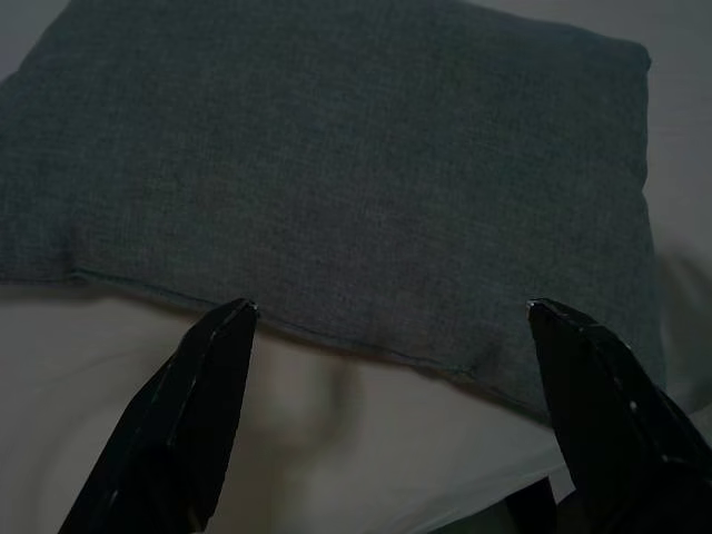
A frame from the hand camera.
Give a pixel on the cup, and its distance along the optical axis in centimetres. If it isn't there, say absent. absent
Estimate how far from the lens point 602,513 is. 7.8 centimetres
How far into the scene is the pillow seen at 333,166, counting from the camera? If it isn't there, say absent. 20.2 centimetres
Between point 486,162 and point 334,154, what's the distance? 7.2 centimetres
